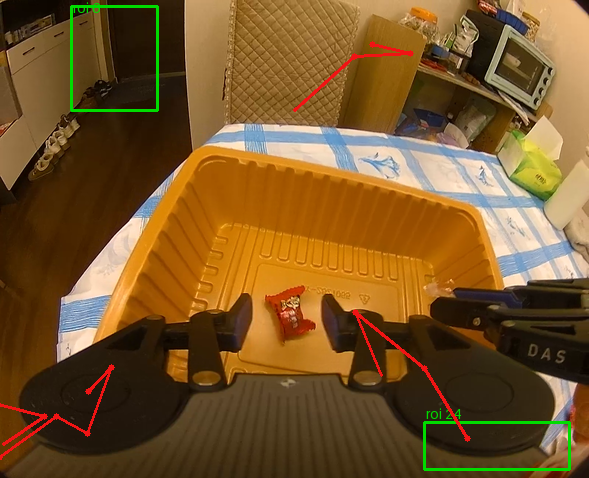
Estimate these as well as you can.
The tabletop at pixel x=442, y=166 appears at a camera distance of 37.8 cm.
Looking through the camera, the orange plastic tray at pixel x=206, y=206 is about 22.4 cm away.
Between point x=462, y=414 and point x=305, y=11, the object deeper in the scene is point x=305, y=11.
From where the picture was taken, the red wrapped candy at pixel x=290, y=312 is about 18.7 cm away.
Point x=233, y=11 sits 62.5 cm from the camera.
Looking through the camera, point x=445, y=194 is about 33.6 cm away.
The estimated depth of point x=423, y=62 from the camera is 69.5 cm.
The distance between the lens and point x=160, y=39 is 190.3 cm.
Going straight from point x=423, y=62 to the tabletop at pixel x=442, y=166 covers 58.9 cm.
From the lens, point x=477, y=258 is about 19.7 cm away.
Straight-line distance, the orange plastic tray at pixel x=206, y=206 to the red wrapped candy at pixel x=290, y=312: 11.1 cm.
